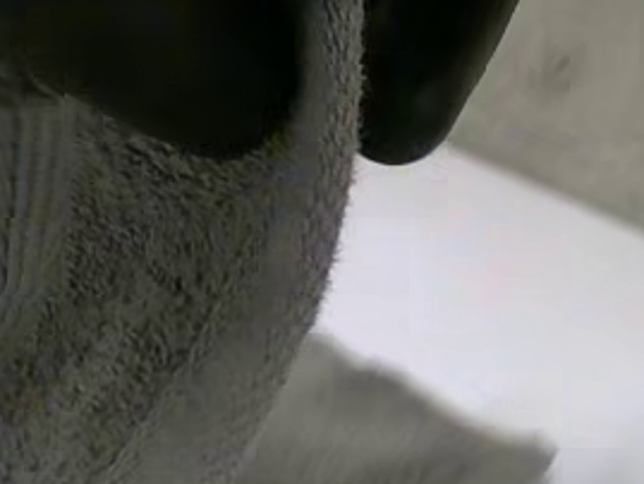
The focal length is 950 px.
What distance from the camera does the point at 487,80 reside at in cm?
59.4

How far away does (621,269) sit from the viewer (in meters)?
0.488

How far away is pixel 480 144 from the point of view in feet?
1.988

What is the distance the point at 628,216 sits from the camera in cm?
56.4

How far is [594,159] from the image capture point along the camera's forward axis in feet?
1.865

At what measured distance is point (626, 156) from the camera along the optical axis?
21.98 inches

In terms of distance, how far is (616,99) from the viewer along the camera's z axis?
0.554 meters

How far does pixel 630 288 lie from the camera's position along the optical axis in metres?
0.465
